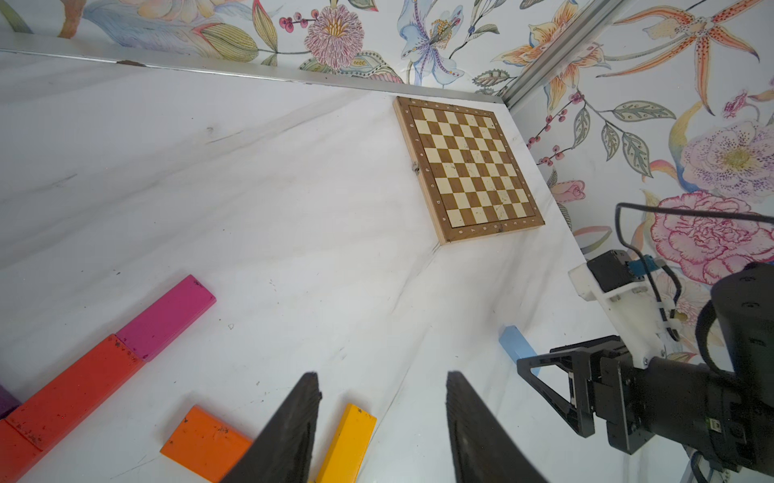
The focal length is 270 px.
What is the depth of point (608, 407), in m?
0.211
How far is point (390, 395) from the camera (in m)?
0.281
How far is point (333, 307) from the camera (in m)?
0.288
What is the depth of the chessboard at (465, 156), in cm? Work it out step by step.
Physical span ≈ 23.7 cm
Edges: (448, 104), (492, 234)
Apparent span = √((492 − 448)² + (234 − 104)²) = 137 px
Depth = focal length × physical span / apparent span = 270 × 23.7 / 137 = 46.7 cm
